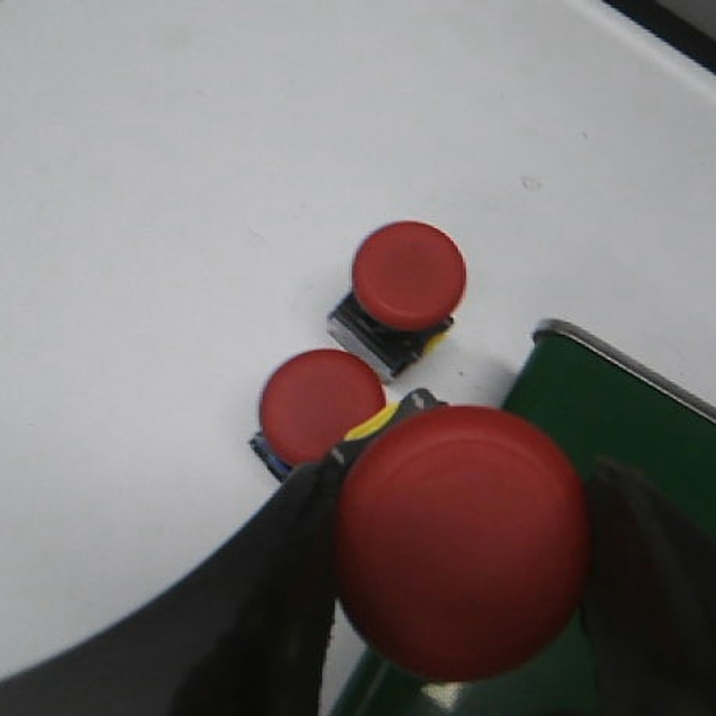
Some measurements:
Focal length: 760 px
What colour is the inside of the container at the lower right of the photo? The inside of the container is dark green.
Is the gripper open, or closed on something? Closed on an object
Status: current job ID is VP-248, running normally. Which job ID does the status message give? VP-248
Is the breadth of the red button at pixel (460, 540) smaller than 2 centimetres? no
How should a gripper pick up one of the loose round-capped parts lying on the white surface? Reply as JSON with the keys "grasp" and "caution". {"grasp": "close gently on opposite sides of the part", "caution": "avoid knocking the other part close beside it"}
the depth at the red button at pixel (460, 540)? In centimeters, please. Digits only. 11.1
